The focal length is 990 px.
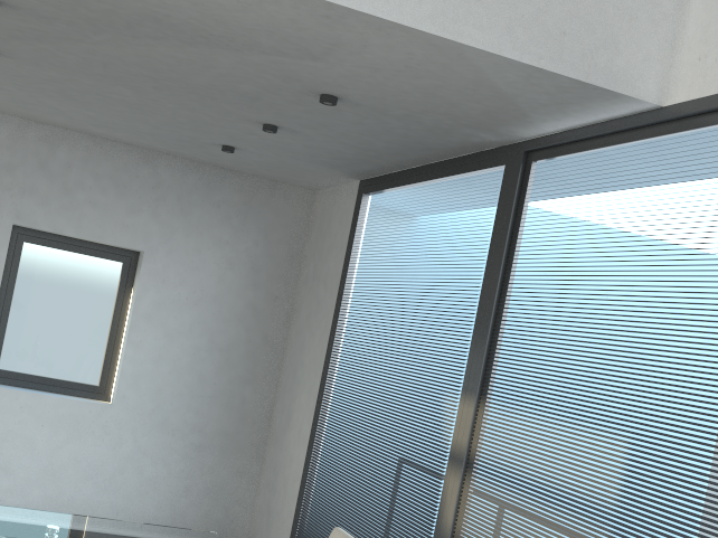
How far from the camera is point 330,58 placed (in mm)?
3889

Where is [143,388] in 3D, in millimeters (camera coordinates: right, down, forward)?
(-1515, 841, 6875)

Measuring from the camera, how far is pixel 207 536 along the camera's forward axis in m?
4.02

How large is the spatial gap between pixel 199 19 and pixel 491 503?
2317 mm

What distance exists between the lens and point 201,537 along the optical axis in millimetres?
3982

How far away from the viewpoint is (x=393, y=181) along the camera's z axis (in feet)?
19.6

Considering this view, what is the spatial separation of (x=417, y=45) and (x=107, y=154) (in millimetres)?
3796

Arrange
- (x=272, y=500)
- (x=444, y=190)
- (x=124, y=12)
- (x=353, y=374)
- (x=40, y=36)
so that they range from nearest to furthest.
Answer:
(x=124, y=12) → (x=40, y=36) → (x=444, y=190) → (x=353, y=374) → (x=272, y=500)

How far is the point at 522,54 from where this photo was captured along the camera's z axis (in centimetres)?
351

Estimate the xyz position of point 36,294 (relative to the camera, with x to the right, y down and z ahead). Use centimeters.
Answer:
(-226, 18, 682)

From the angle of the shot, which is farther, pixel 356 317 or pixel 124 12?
pixel 356 317

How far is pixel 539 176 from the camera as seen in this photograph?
4.48 m

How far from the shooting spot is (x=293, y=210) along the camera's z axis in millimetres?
7288

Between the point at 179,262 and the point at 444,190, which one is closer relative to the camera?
the point at 444,190

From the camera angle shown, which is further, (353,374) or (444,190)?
(353,374)

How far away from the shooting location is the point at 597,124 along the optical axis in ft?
13.4

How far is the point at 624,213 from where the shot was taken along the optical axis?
3.79 meters

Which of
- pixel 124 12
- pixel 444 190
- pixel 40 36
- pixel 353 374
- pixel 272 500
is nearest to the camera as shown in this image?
pixel 124 12

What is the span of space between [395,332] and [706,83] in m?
2.43

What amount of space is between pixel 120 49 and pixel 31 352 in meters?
3.16

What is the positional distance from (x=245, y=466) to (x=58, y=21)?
396 cm

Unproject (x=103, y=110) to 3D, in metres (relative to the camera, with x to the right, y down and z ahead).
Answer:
(-1.49, -0.93, 5.77)

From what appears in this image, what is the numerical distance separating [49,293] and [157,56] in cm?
303
